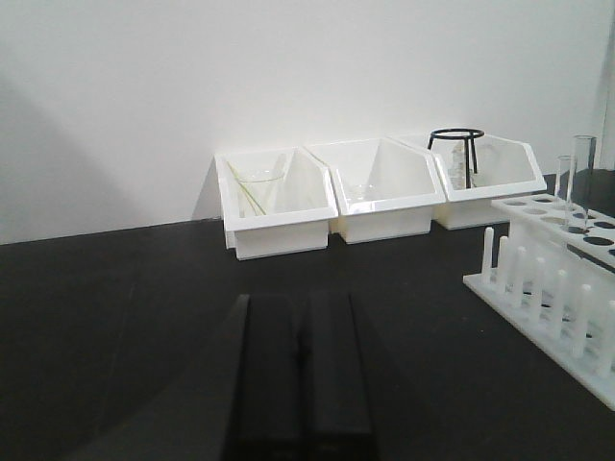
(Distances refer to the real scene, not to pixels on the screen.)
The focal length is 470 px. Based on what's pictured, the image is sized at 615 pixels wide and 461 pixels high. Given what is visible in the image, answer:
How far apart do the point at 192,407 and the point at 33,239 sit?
840mm

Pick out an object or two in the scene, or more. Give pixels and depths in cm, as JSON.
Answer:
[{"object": "rack", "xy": [552, 279], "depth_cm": 44.0}]

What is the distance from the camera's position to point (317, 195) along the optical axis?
67.4 cm

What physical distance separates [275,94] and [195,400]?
76.5 cm

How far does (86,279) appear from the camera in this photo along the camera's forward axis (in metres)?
0.634

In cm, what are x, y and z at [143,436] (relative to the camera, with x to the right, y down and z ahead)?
(-2.1, 3.1, 6.5)

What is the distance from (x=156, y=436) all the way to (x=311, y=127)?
792 millimetres

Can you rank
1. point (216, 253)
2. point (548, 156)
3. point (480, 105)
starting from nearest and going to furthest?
point (216, 253) < point (480, 105) < point (548, 156)

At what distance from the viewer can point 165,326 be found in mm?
509

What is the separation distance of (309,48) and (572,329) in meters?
0.575

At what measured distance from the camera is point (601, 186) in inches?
33.99

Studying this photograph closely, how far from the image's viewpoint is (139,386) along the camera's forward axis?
41.6 centimetres

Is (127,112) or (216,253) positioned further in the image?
(127,112)

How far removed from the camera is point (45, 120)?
74.7 centimetres

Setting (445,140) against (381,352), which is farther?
(445,140)

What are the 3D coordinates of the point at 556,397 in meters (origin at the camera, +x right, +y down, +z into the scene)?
(0.200, 0.144, 0.368)

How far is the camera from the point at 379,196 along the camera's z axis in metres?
0.842

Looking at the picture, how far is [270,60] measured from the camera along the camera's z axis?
78.7 cm
